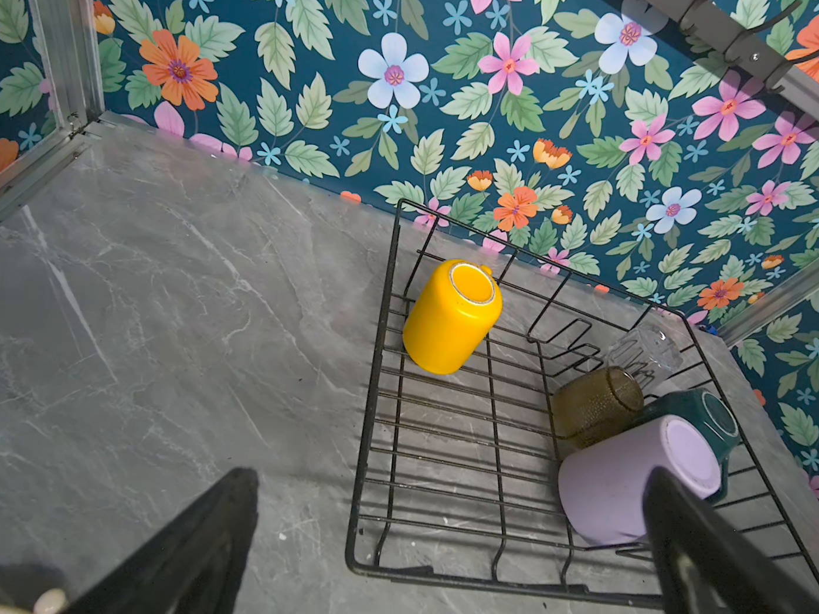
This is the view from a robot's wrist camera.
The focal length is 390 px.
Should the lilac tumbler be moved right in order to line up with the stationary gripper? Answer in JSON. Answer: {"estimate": false}
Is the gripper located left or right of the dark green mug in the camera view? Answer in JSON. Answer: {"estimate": "left"}
